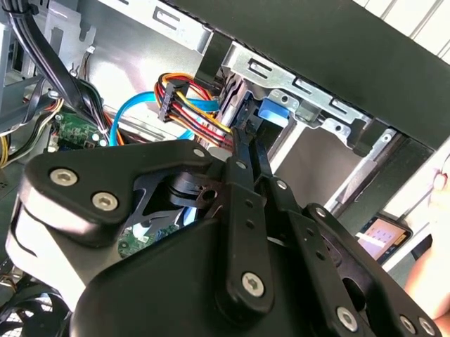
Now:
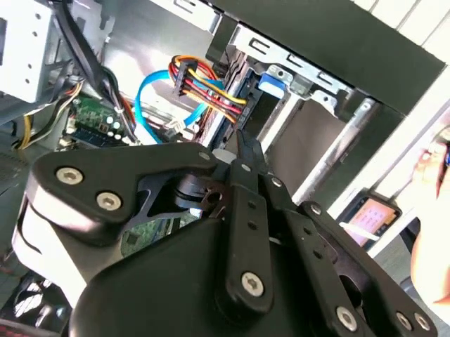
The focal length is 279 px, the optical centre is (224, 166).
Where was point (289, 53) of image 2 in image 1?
[295, 77]
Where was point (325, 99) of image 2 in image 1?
[338, 128]
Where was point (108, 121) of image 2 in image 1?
[94, 139]
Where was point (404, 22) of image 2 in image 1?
[419, 31]
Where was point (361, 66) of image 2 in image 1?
[382, 92]
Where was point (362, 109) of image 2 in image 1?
[381, 141]
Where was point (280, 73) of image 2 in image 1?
[284, 98]
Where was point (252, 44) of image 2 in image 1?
[250, 66]
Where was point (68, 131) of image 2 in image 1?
[50, 150]
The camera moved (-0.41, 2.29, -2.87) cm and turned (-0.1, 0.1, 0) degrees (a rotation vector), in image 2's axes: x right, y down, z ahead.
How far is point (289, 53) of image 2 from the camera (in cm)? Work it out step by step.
Same point in image 1: (295, 77)
Lens distortion: small
Corrected for the turn = (295, 77) rotated by (0.1, -0.1, 0) degrees = (295, 77)
Parallax in y = 77 − 53 = 24 px
Pixels from centre = 77 − 166 = -89 px
Depth = (focal length × move down − pixels from centre × move ahead) / parallax = (279 × 2.29 − (-89) × (-2.87)) / 24 = (638.91 − 255.43) / 24 = 383.48 / 24 = 16.0 cm
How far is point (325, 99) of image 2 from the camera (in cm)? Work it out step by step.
Same point in image 1: (338, 128)
Lens distortion: small
Corrected for the turn = (338, 128) rotated by (0.1, -0.1, 0) degrees = (337, 128)
Parallax in y = 128 − 99 = 29 px
Pixels from centre = 128 − 166 = -38 px
Depth = (focal length × move down − pixels from centre × move ahead) / parallax = (279 × 2.29 − (-38) × (-2.87)) / 29 = (638.91 − 109.06) / 29 = 529.85 / 29 = 18.3 cm
